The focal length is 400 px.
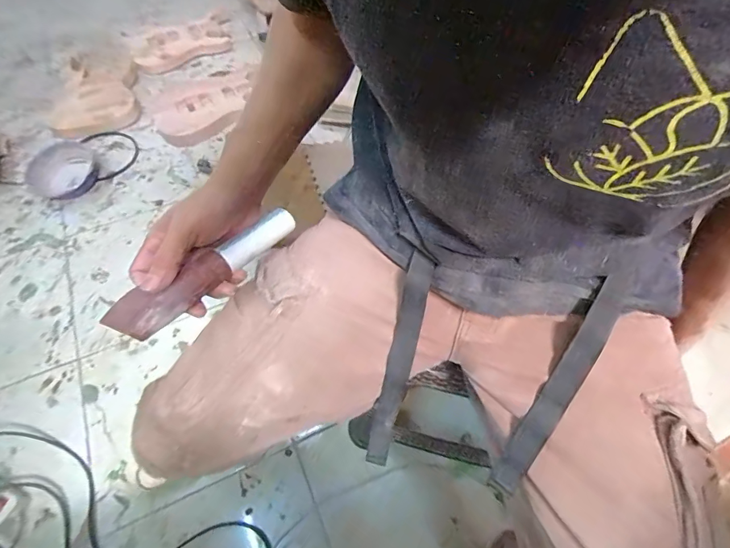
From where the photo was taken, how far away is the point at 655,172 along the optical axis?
0.193 meters

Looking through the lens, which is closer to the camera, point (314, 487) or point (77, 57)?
point (314, 487)

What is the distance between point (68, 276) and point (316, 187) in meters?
0.683

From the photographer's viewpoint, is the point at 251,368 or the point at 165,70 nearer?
the point at 251,368

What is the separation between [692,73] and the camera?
15.1 cm

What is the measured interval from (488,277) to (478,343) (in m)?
0.078

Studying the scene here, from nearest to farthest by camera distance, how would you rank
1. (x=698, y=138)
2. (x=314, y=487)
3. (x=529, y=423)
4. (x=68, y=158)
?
(x=698, y=138) < (x=529, y=423) < (x=314, y=487) < (x=68, y=158)

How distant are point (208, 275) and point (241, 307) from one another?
0.190 ft

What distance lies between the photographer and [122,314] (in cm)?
34.3

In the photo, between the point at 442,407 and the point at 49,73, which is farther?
the point at 49,73

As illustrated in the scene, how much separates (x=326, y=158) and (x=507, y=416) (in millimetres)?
863

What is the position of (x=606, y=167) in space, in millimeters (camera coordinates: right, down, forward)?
(121, -53, 201)

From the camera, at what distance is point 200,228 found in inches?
14.56

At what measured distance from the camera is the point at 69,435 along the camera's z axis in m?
0.842

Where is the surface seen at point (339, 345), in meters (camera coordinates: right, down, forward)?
(-0.026, 0.073, 0.410)

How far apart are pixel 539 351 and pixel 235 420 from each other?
0.311 meters

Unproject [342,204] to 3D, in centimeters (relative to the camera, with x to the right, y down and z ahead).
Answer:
(-2.4, -7.3, 42.3)

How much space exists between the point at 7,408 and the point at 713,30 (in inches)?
47.57

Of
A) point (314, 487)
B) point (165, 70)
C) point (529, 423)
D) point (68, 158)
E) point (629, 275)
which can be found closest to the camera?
point (629, 275)

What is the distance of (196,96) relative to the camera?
1.437 metres

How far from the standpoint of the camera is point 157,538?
759mm

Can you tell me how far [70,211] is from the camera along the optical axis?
1.133 metres

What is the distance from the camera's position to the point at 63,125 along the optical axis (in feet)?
4.266
